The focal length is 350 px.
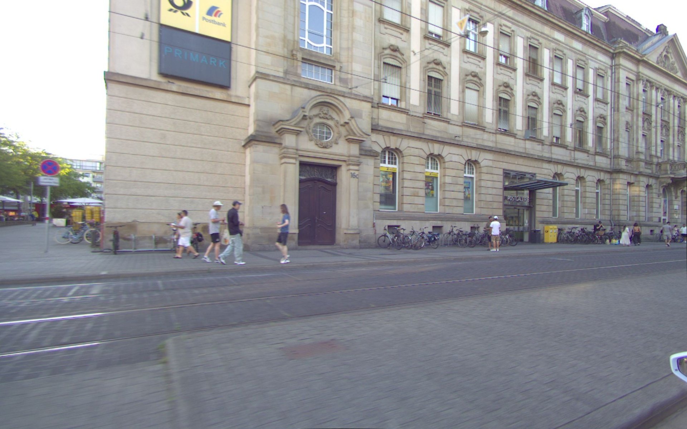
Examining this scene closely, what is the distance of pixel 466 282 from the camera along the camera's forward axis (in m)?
8.13

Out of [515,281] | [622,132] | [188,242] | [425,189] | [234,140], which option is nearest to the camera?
[515,281]

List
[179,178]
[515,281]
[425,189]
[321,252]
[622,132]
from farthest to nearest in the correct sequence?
1. [622,132]
2. [425,189]
3. [179,178]
4. [321,252]
5. [515,281]

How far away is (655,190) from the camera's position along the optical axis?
117 ft

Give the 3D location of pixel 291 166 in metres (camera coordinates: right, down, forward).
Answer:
(-2.48, -2.22, 15.99)

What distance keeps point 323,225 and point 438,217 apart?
7.90 metres

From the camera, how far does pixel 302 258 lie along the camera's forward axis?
11463mm

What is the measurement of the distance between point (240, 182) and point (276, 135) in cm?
280

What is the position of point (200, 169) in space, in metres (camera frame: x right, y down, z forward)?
(-6.56, -2.04, 15.85)

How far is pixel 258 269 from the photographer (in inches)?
381

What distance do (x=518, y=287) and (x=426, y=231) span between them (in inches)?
445

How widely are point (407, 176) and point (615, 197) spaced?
79.3 feet

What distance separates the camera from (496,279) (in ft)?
28.3

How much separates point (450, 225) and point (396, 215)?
163 inches

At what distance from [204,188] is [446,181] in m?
14.4

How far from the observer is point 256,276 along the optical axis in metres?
8.47

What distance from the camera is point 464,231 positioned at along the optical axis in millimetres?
20522

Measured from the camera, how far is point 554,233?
91.6 feet

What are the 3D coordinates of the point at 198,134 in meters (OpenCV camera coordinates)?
(-6.63, -3.59, 15.85)

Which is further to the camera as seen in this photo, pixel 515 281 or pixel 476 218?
pixel 476 218

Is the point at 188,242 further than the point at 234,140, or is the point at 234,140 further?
the point at 234,140

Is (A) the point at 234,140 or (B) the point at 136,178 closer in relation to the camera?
(B) the point at 136,178

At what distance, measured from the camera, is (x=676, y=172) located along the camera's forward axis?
35.5 m
